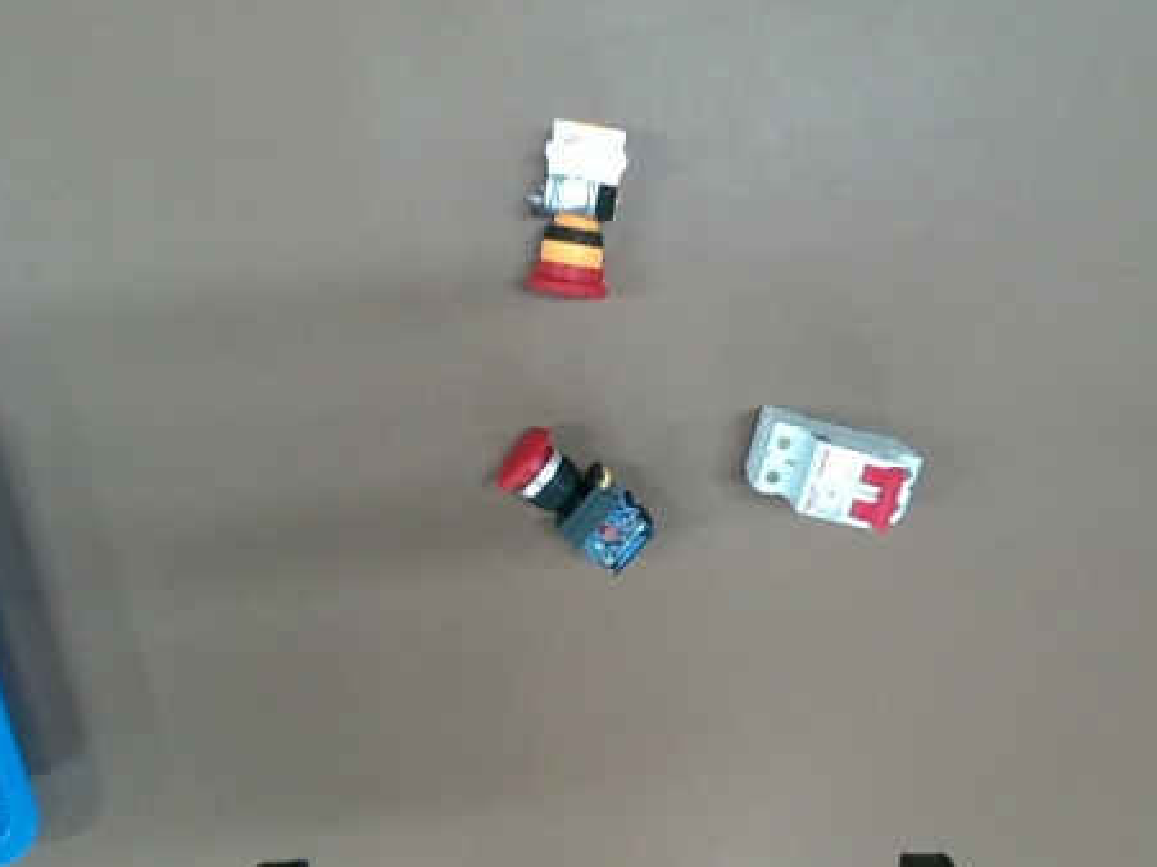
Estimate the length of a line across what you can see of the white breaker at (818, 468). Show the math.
Physical span ≈ 8.1 cm
Opposite edges: (749, 450), (908, 492)
Apparent span = √((908 − 749)² + (492 − 450)²) = 164 px
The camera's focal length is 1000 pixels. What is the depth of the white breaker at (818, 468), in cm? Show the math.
Depth = focal length × physical span ÷ apparent span = 1000 × 8.1 ÷ 164 = 49.4 cm
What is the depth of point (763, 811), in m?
0.594
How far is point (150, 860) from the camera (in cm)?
56.6
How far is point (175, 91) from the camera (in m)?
0.441
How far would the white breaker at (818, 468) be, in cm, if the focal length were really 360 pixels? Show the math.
Depth = focal length × physical span ÷ apparent span = 360 × 8.1 ÷ 164 = 17.8 cm
